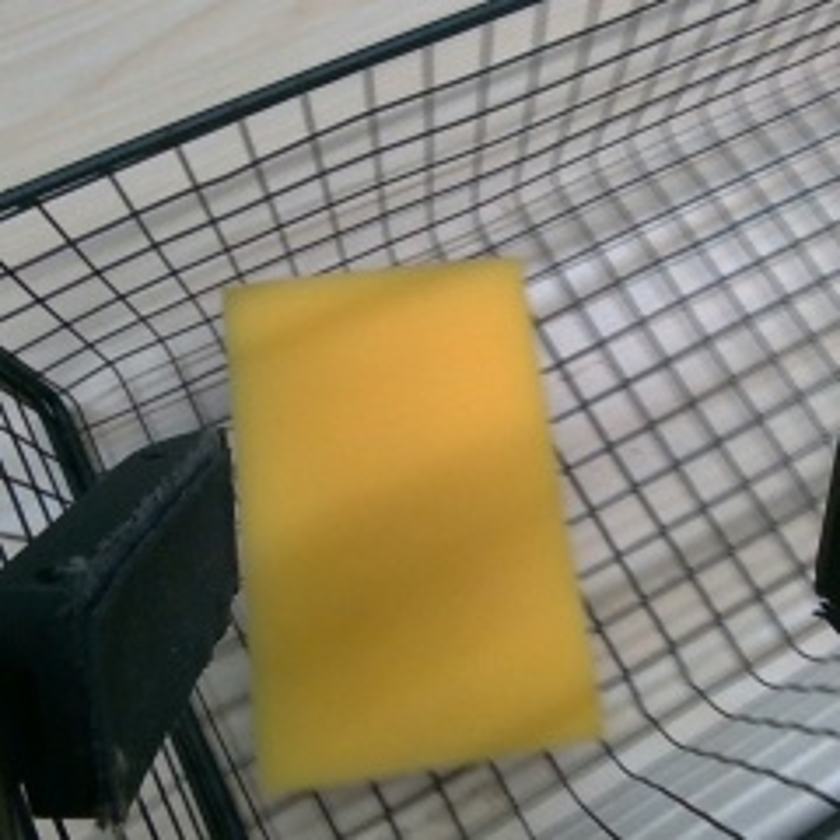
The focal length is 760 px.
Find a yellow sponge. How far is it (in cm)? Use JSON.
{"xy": [414, 600], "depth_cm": 15.3}
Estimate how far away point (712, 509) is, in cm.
19.8
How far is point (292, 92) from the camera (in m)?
0.140
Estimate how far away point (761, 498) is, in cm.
19.9
